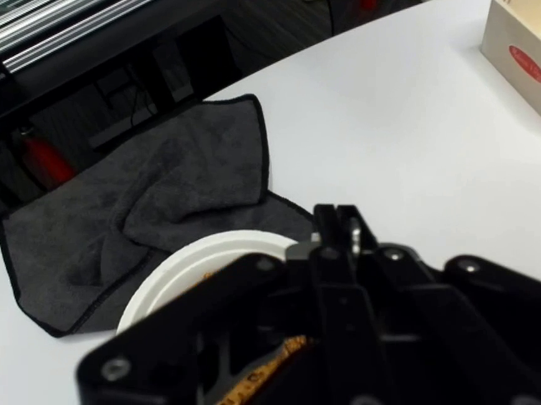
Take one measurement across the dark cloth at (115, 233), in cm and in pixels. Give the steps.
Real size ≈ 25.4 cm
Edge pixels: (12, 281), (268, 163)
Size in pixels = sqrt((268 - 12)^2 + (281 - 163)^2) = 282 px
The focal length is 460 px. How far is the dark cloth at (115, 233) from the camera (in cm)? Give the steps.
Depth = focal length * real size / size in pixels = 460 * 25.4 / 282 = 41.4 cm
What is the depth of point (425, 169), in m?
0.39
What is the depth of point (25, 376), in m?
0.36
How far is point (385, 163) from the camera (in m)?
0.41
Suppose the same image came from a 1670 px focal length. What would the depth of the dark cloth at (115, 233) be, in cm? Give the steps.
Depth = focal length * real size / size in pixels = 1670 * 25.4 / 282 = 150.4 cm
